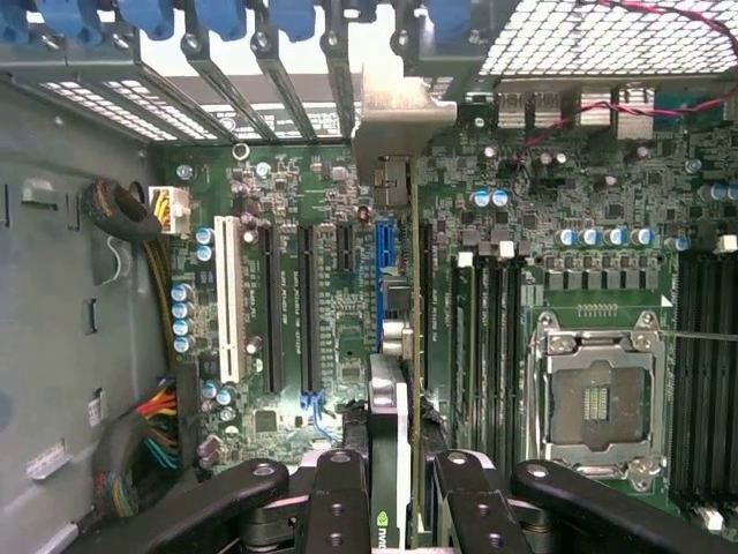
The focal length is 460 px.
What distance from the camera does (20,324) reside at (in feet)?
0.49

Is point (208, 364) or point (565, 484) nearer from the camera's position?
point (565, 484)

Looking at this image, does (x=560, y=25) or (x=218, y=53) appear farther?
(x=560, y=25)

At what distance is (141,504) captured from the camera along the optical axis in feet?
0.63

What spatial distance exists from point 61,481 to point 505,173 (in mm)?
240

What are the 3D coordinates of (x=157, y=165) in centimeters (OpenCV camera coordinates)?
(-11.2, -6.2, 23.9)

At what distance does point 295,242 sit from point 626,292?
181mm

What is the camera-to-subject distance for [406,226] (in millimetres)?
240

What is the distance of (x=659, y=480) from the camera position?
25.3cm

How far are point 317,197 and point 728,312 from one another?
231 millimetres

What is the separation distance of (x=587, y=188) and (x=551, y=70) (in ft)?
0.24

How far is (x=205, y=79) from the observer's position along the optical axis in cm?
14.7

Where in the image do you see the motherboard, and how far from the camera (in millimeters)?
(323, 300), 246 millimeters

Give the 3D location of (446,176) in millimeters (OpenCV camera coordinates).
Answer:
(42, -56, 240)

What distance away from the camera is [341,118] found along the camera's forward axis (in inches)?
7.90

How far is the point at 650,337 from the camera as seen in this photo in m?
0.24

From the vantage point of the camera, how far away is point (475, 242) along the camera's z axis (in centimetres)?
23.8
